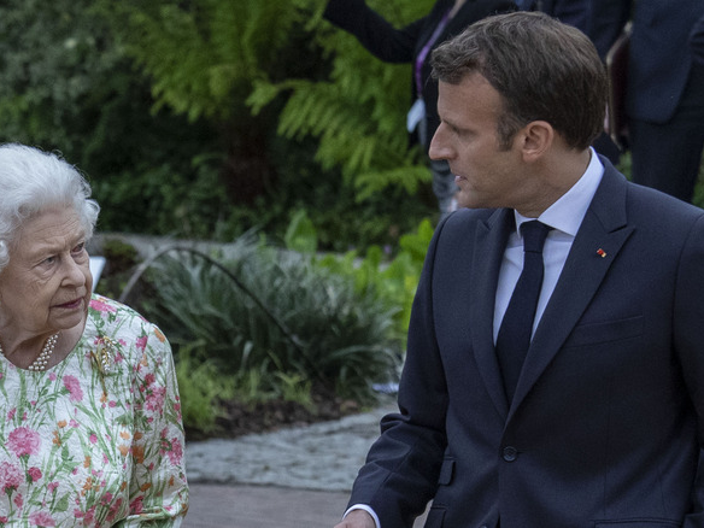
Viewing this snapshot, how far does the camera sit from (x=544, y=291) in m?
4.51

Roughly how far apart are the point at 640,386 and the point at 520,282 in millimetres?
342

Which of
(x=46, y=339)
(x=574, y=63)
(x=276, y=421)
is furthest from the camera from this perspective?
(x=276, y=421)

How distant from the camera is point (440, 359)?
4.91m

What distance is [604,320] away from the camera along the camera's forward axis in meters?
4.33

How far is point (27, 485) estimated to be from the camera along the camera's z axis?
5148mm

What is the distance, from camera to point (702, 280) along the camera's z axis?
425 cm

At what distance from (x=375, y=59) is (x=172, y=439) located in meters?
15.1

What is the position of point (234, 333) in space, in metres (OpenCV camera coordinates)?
(-0.68, 0.40, 13.98)

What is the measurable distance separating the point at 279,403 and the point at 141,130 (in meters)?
12.1

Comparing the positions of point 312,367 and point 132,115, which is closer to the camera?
point 312,367

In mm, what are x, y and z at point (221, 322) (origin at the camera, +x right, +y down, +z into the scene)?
(-754, 337, 13984)

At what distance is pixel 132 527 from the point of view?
5.40 m

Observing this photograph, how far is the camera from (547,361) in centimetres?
434

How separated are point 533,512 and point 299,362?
9.50 m

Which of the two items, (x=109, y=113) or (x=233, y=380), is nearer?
(x=233, y=380)

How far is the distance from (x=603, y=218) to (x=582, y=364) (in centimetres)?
29

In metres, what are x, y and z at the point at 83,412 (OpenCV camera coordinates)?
(-0.58, 0.32, 5.29)

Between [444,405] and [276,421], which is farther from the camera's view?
[276,421]

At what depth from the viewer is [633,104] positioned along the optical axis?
415 inches

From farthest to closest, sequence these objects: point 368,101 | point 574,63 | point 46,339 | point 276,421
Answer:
1. point 368,101
2. point 276,421
3. point 46,339
4. point 574,63

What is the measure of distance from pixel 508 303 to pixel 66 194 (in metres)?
1.12

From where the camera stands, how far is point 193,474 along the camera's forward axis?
11.0 metres
